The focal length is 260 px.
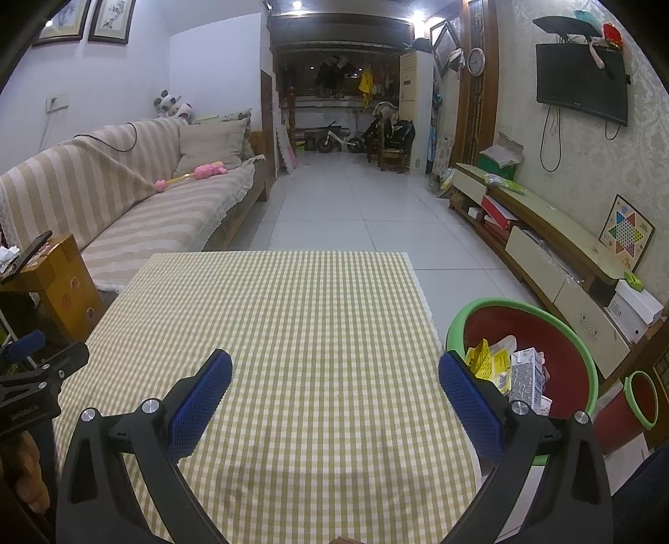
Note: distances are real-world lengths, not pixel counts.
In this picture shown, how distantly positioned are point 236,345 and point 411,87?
11.284 ft

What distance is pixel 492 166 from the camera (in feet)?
5.124

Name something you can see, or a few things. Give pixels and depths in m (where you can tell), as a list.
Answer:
- low TV cabinet (544, 251): 0.958 m
- small red bucket (627, 414)
- small carton (527, 373): 0.249 m

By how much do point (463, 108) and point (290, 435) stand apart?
114.33 inches

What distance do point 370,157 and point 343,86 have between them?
1.695 meters

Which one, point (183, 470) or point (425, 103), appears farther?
point (425, 103)

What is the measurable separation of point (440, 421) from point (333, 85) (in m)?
4.861

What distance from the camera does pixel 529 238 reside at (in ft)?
3.460

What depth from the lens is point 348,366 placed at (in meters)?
0.283

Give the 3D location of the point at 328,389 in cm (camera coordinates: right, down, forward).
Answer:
(-0.7, 11.6, 25.8)

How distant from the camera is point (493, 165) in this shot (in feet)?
5.075

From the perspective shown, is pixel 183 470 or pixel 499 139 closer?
pixel 183 470

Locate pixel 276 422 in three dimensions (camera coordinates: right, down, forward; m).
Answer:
(-0.059, 0.140, 0.224)

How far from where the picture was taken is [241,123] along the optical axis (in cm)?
146.7

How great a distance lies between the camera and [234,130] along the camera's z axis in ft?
4.713

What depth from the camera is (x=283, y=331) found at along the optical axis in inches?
12.81

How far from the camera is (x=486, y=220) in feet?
4.832

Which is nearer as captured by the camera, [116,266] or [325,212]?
[116,266]
